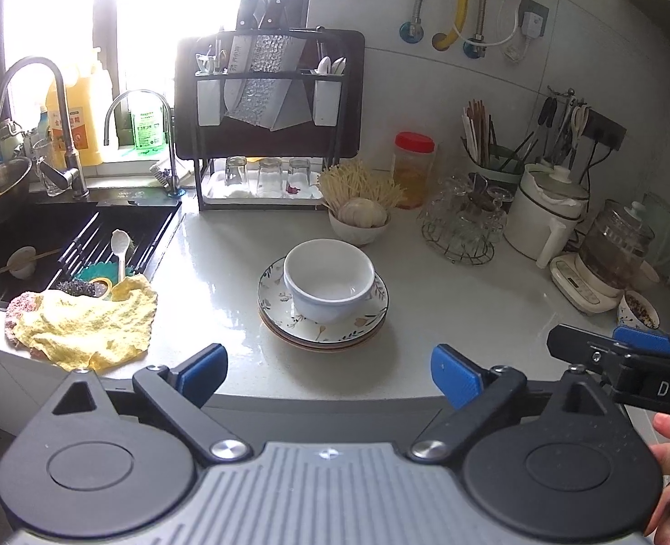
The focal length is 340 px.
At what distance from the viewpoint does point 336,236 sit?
0.666 m

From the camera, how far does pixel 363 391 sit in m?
0.416

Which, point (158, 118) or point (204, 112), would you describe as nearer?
point (204, 112)

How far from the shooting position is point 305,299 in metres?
0.415

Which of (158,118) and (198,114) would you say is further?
(158,118)

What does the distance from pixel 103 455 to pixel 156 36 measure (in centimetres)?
98.9

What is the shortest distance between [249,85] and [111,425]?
2.023ft

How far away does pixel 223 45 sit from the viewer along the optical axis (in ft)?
1.594

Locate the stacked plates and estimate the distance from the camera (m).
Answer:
[281, 302], 0.479 m

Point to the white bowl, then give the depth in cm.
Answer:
(329,279), 50.6 cm

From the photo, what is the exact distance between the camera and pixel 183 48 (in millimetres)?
530

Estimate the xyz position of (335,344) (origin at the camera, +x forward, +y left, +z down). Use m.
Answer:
(0.409, -0.001, 0.087)

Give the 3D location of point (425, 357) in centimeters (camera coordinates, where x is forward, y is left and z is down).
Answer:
(46.8, -13.0, 12.0)

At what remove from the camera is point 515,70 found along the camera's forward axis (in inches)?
25.86

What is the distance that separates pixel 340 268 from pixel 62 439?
45.6 centimetres

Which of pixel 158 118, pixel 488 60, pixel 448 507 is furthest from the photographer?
pixel 158 118

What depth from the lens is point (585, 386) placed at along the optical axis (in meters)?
0.076

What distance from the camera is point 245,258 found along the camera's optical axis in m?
0.584

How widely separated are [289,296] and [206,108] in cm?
38.5
